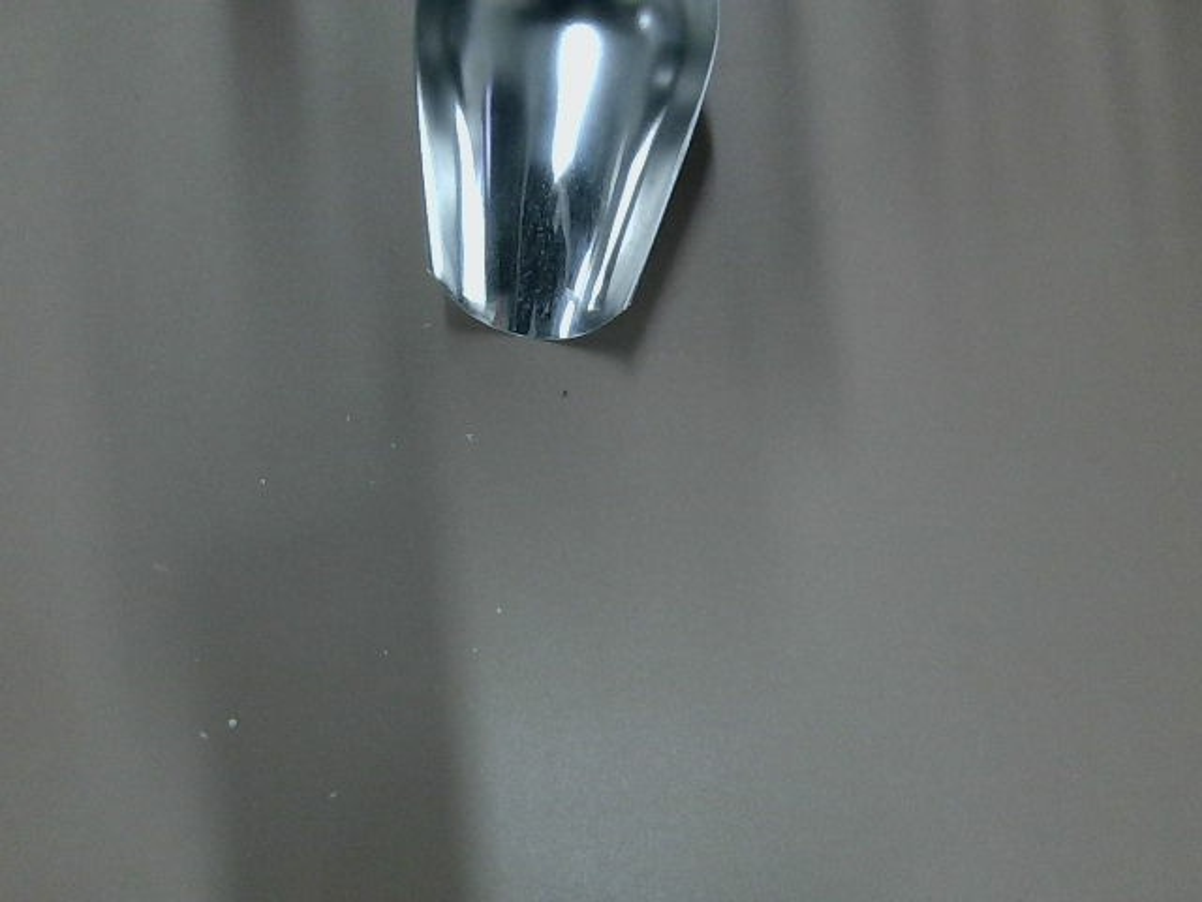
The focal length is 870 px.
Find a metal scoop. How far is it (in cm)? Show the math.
Position in the image: (539, 235)
Opposite edges: (423, 170), (678, 170)
Size in the image = 678 - 423 = 255 px
Physical size: about 8.4 cm
Distance = focal length * physical size / size in the image = 870 * 8.4 / 255 = 28.7 cm
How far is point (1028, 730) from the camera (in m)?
0.318
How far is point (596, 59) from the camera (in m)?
0.287
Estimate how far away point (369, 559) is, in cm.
31.3
